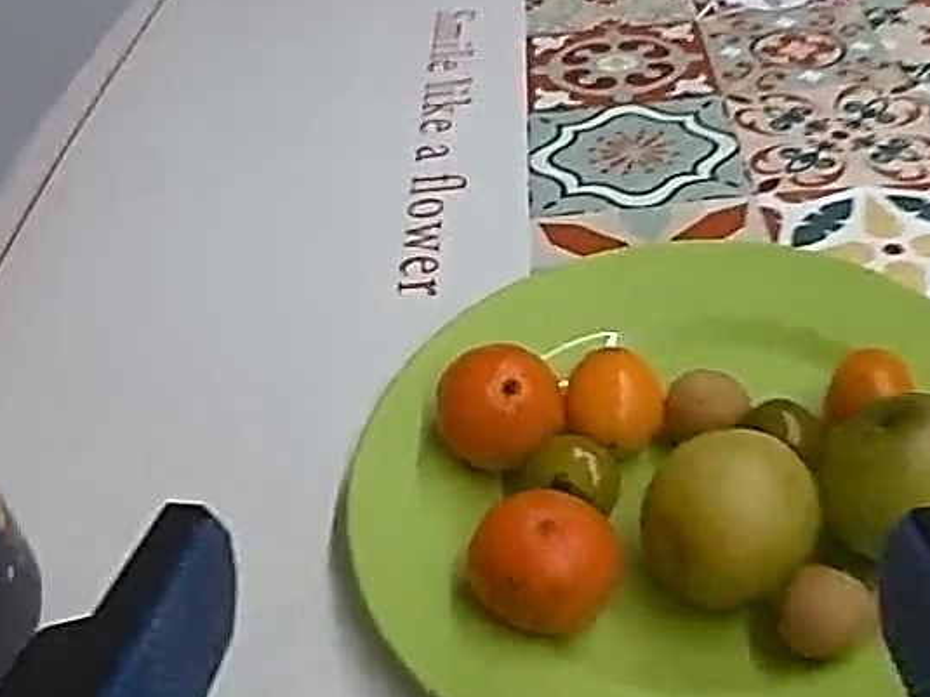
In a frame centered on the orange at 544,564 with image x pointing right, is the x coordinate of the apple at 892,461 negative or positive?
Answer: Positive
Which direction, left or right, would the apple need to go to end up on the other side of the orange at 544,564 as seen by the camera?
Answer: Left
